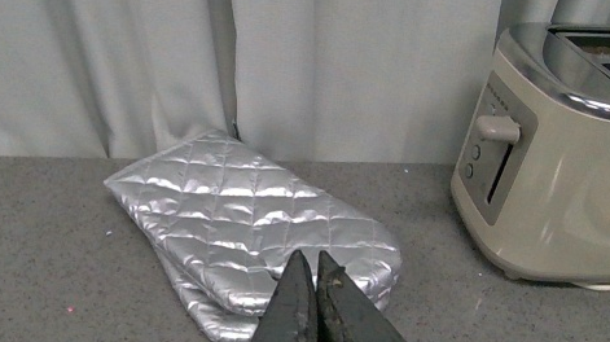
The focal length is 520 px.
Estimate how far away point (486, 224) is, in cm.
45.9
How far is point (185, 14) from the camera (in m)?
0.500
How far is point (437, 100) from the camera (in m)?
0.562
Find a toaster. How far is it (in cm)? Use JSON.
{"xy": [560, 184], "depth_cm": 39.0}
